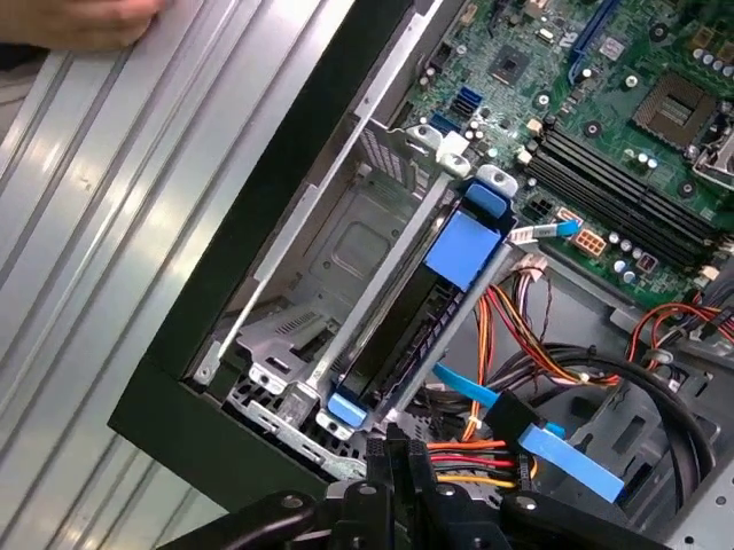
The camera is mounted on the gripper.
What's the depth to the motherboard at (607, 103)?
12.2 in
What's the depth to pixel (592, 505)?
11.4 in
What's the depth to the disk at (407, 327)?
7.7 in
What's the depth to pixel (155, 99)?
14.3 in
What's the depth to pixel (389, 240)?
13.6 in
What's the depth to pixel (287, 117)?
6.9 in
